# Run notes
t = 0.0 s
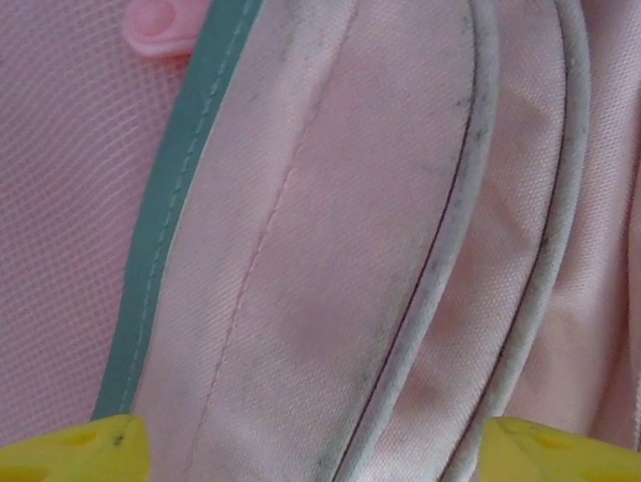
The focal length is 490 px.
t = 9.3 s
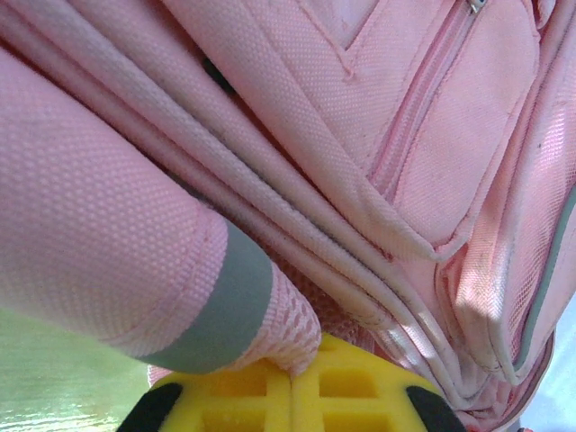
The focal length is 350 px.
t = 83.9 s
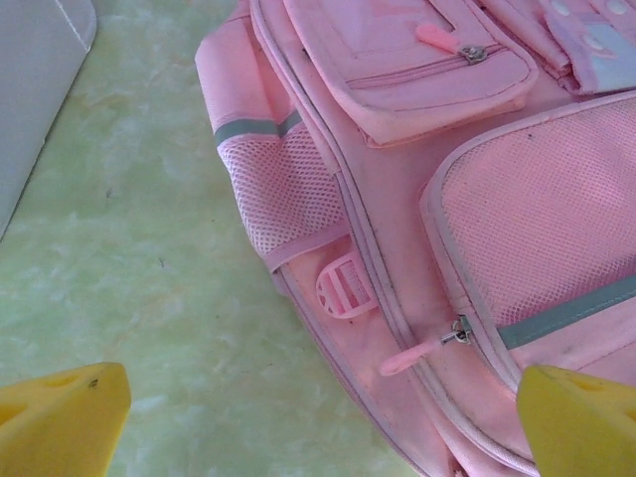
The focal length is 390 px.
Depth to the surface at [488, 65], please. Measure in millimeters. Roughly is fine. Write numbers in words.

Two hundred eighteen millimetres.

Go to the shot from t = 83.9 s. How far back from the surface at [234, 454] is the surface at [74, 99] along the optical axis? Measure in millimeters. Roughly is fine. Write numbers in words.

Thirty-six millimetres.

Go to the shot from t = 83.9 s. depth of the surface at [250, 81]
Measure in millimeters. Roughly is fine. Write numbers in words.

Two hundred fifty-one millimetres.

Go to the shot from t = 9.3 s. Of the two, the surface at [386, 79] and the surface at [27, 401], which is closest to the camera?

The surface at [386, 79].

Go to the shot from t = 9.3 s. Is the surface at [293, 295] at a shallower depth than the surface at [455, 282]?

Yes.

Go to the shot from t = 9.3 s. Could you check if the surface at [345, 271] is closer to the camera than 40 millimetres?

No.

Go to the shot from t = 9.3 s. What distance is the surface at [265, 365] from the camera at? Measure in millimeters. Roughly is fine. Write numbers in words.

Seventy millimetres.

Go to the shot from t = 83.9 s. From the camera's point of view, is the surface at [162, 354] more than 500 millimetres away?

No.

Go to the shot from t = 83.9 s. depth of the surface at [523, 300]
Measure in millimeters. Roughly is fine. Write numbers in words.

One hundred seventy-three millimetres.

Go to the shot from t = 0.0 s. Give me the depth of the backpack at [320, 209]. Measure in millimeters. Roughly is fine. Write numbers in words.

Ninety-eight millimetres.

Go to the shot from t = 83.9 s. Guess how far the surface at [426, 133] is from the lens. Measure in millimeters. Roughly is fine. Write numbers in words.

One hundred ninety-seven millimetres.

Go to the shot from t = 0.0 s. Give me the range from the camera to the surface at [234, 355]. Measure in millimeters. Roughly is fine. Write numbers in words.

One hundred one millimetres.

